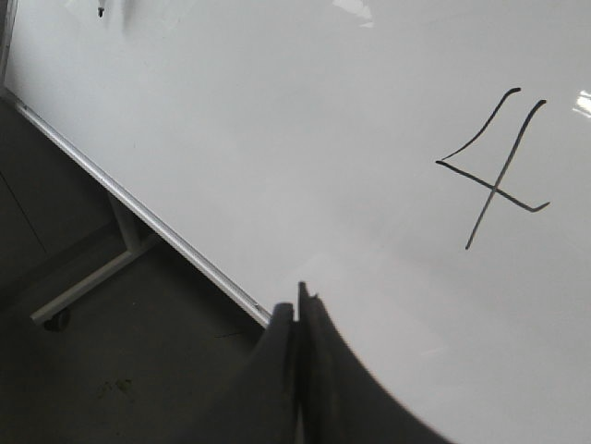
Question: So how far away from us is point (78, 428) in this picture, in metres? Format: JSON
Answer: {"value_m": 1.070}

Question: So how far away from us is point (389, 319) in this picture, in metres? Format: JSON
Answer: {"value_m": 0.411}

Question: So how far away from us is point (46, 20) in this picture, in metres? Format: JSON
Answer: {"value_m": 0.630}

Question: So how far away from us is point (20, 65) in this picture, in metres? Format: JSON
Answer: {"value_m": 0.680}

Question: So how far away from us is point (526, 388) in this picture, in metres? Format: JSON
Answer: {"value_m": 0.353}

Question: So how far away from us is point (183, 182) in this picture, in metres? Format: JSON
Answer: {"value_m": 0.531}

